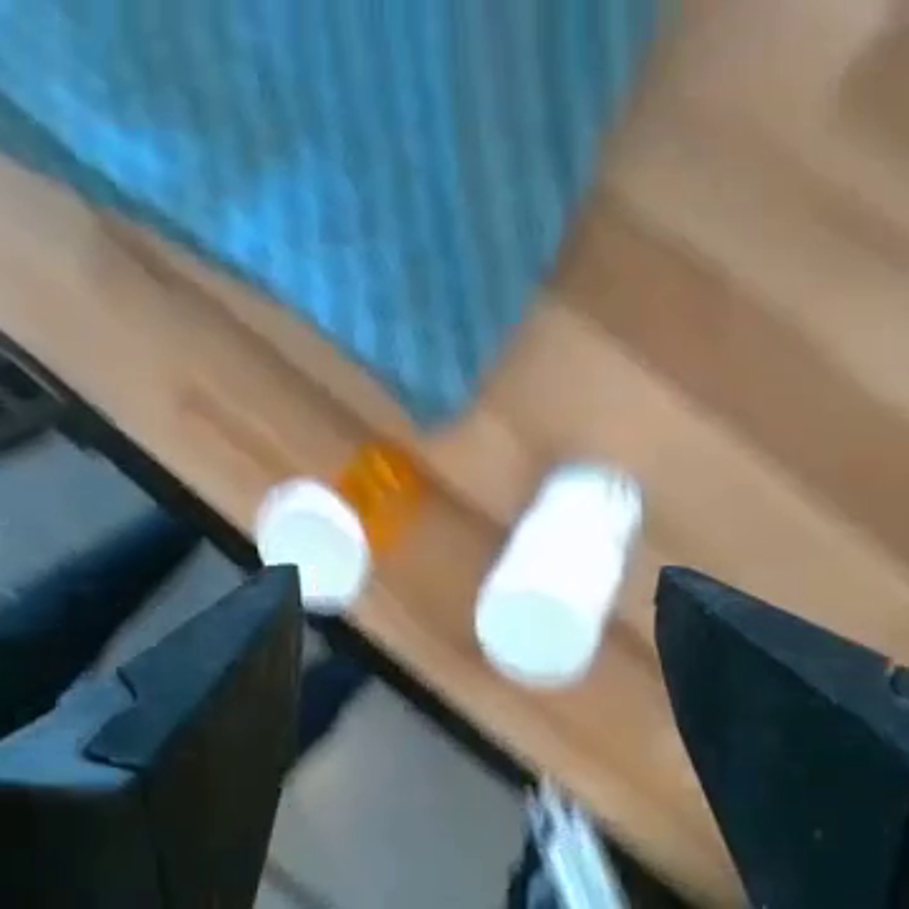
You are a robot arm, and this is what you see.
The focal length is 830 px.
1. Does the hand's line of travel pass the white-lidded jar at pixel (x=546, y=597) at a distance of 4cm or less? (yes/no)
no
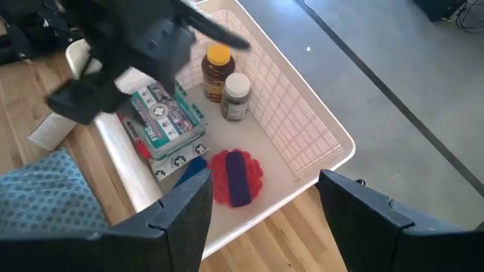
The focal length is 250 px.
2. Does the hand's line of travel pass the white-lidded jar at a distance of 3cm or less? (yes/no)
no
